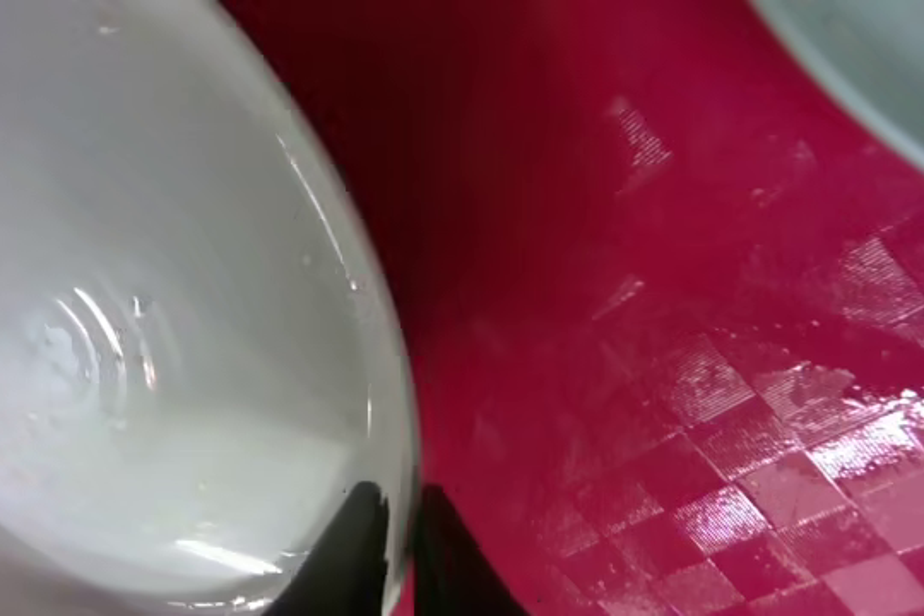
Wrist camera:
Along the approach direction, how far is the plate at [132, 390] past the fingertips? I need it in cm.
~3 centimetres
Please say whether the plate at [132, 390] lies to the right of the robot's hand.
no
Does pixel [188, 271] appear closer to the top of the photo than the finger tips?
yes
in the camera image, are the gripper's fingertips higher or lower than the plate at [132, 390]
lower
